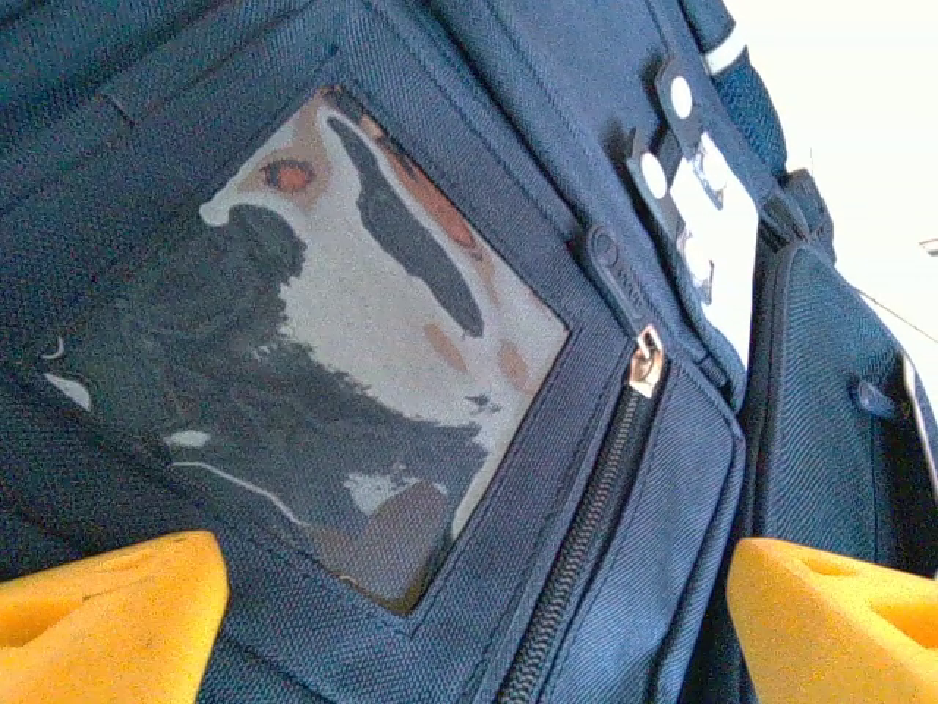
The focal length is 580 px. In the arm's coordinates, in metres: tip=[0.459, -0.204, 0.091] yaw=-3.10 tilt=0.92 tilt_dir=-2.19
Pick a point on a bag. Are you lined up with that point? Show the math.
Bag: pixel (378, 285)
Going straight down, the gripper lands at: (409, 555)
Error right in the image: about -0.008 m
Error up in the image: about 0.051 m
Image right, in the arm's axes = (cos(yaw), sin(yaw)) = (cos(-3.10), sin(-3.10)) = (-0.999, -0.042)
Image up, in the arm's axes = (-sin(yaw), cos(yaw)) = (0.042, -0.999)
Move = error right * image right + error up * image up = -0.008 * (-0.999, -0.042) + 0.051 * (0.042, -0.999) = (0.010, -0.051) m
Goal = tip + move = (0.459, -0.204) + (0.010, -0.051) = (0.469, -0.255) m
Distance to move = sqrt(0.010^2 + (-0.051)^2) = 0.052 m
Lined up (within 0.02 m)? 0.052 >= 0.02, so no
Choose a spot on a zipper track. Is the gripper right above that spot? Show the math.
Zipper track: pixel (591, 509)
Going straight down, the gripper lands at: (409, 555)
Error right in the image: about 0.045 m
Error up in the image: about 0.007 m
Image right, in the arm's axes = (cos(yaw), sin(yaw)) = (cos(-3.10), sin(-3.10)) = (-0.999, -0.042)
Image up, in the arm's axes = (-sin(yaw), cos(yaw)) = (0.042, -0.999)
Move = error right * image right + error up * image up = 0.045 * (-0.999, -0.042) + 0.007 * (0.042, -0.999) = (-0.045, -0.009) m
Goal = tip + move = (0.459, -0.204) + (-0.045, -0.009) = (0.414, -0.213) m
Distance to move = sqrt((-0.045)^2 + (-0.009)^2) = 0.046 m
Lined up (within 0.02 m)? 0.046 >= 0.02, so no
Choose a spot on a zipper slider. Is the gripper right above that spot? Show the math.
Zipper slider: pixel (647, 367)
Going straight down, the gripper lands at: (409, 555)
Error right in the image: about 0.072 m
Error up in the image: about 0.044 m
Image right, in the arm's axes = (cos(yaw), sin(yaw)) = (cos(-3.10), sin(-3.10)) = (-0.999, -0.042)
Image up, in the arm's axes = (-sin(yaw), cos(yaw)) = (0.042, -0.999)
Move = error right * image right + error up * image up = 0.072 * (-0.999, -0.042) + 0.044 * (0.042, -0.999) = (-0.070, -0.047) m
Goal = tip + move = (0.459, -0.204) + (-0.070, -0.047) = (0.389, -0.251) m
Distance to move = sqrt((-0.070)^2 + (-0.047)^2) = 0.084 m
Lined up (within 0.02 m)? 0.084 >= 0.02, so no
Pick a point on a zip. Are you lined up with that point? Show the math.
Zip: pixel (620, 455)
Going straight down, the gripper lands at: (409, 555)
Error right in the image: about 0.057 m
Error up in the image: about 0.020 m
Image right, in the arm's axes = (cos(yaw), sin(yaw)) = (cos(-3.10), sin(-3.10)) = (-0.999, -0.042)
Image up, in the arm's axes = (-sin(yaw), cos(yaw)) = (0.042, -0.999)
Move = error right * image right + error up * image up = 0.057 * (-0.999, -0.042) + 0.020 * (0.042, -0.999) = (-0.056, -0.022) m
Goal = tip + move = (0.459, -0.204) + (-0.056, -0.022) = (0.403, -0.226) m
Distance to move = sqrt((-0.056)^2 + (-0.022)^2) = 0.060 m
Lined up (within 0.02 m)? 0.060 >= 0.02, so no
